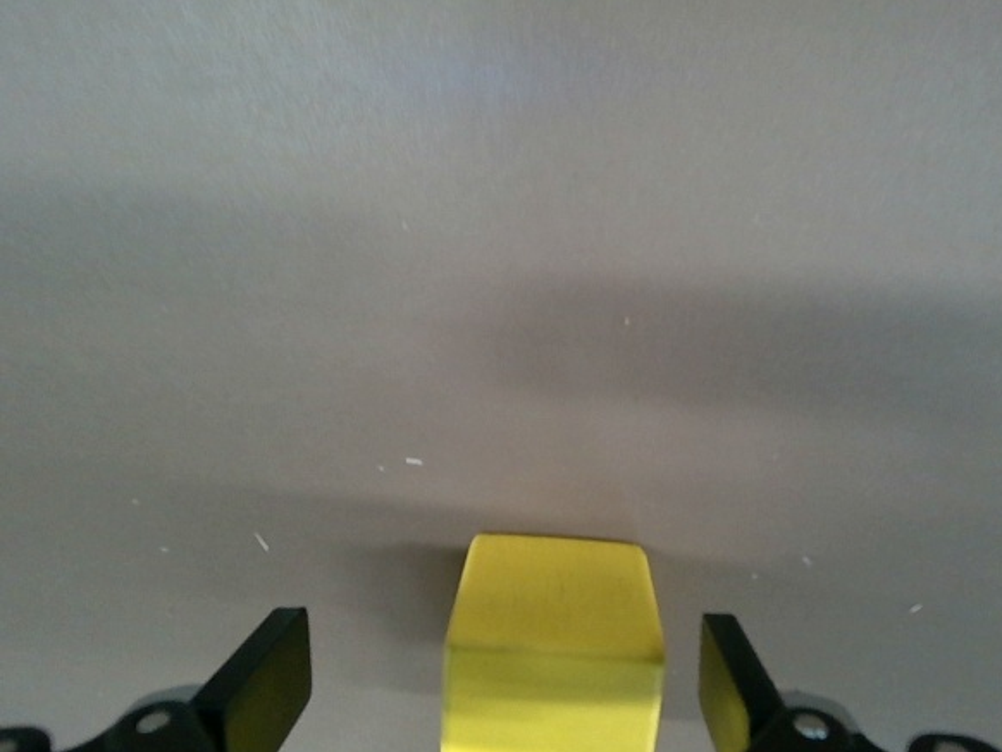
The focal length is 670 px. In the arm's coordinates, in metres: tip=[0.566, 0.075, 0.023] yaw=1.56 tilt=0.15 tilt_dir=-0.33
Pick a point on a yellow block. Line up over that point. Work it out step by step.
Yellow block: pixel (555, 665)
Going straight down, the gripper lands at: (511, 628)
Offset right in the image ≈ 0.011 m
Offset up in the image ≈ 0.005 m (as if seen from straight overhead; perspective puts the point's pixel below the landing spot)
Image right, in the arm's axes = (cos(yaw), sin(yaw)) = (cos(1.56), sin(1.56)) = (0.011, 1.000)
Image up, in the arm's axes = (-sin(yaw), cos(yaw)) = (-1.000, 0.011)
Move = offset right · image right + offset up · image up = 0.011 · (0.011, 1.000) + 0.005 · (-1.000, 0.011) = (-0.005, 0.011) m
Target = tip + move = (0.566, 0.075) + (-0.005, 0.011) = (0.561, 0.086) m
Length of the move = √((-0.005)² + 0.011²) = 0.012 m
Lined up before moving (within 0.02 m)? 0.012 < 0.02, so yes
